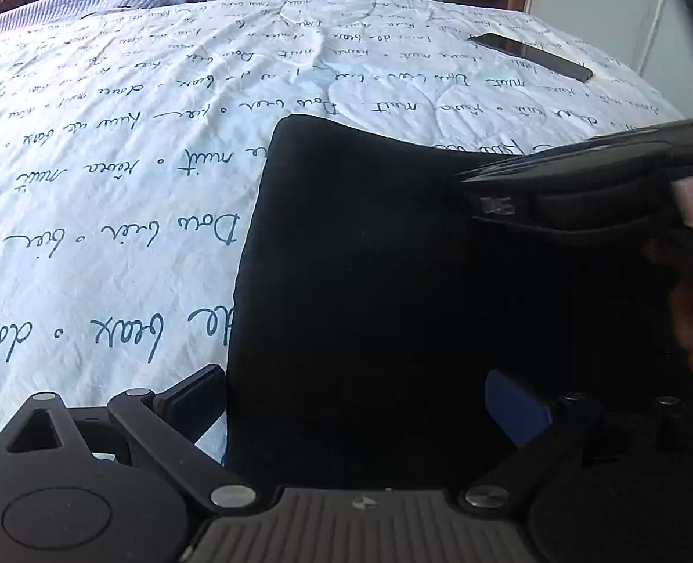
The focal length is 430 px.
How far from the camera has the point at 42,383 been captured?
5.58 inches

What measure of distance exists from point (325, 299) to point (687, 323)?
134 mm

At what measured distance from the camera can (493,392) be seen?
12.6 cm

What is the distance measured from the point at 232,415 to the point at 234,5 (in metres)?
0.63

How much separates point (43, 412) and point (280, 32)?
475 mm

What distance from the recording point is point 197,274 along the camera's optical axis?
18.7 centimetres

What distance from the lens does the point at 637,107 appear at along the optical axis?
1.227 ft

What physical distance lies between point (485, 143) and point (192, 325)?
0.23 m

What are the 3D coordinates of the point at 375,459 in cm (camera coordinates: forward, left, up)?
(12.8, -0.9, -5.6)

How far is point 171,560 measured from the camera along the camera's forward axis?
4.5 cm

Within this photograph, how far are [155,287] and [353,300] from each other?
0.291ft

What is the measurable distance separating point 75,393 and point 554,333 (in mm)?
192

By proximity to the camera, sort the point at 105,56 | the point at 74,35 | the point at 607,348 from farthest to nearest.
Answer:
the point at 74,35
the point at 105,56
the point at 607,348

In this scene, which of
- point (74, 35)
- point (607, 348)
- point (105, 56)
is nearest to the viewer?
point (607, 348)

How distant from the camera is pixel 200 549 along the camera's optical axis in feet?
0.16

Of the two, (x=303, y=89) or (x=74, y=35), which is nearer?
(x=303, y=89)

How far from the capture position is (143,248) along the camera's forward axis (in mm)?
196

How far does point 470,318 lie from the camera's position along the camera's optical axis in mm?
164

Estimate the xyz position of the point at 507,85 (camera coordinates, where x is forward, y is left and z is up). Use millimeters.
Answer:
(361, -152, 186)

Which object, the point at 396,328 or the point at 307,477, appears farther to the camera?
the point at 396,328

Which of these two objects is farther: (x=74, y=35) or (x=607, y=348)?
(x=74, y=35)

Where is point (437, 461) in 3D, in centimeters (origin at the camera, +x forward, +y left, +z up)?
(12.9, -2.9, -5.8)

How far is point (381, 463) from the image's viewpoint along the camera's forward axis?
12.8 centimetres
